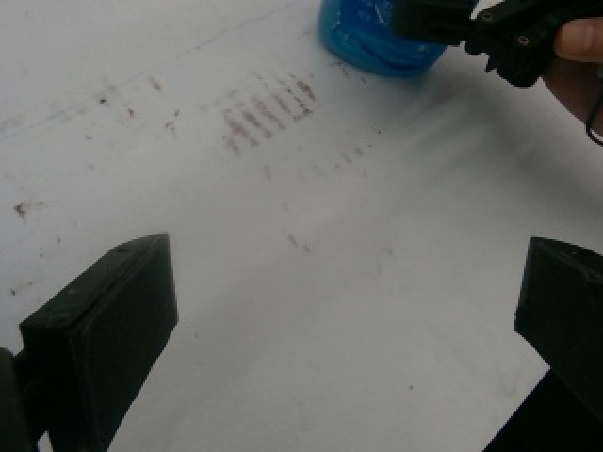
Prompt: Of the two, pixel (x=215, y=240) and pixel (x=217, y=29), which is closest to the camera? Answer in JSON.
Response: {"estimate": "pixel (x=215, y=240)"}

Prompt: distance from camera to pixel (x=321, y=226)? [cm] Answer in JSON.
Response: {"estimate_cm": 24.9}

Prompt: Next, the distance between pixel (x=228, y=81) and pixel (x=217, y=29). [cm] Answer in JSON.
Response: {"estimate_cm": 4.1}

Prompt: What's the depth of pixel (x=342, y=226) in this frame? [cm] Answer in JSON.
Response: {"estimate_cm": 25.2}

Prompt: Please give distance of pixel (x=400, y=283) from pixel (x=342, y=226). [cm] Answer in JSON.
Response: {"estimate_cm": 5.0}

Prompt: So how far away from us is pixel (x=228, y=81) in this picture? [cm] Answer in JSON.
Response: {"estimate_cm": 26.3}

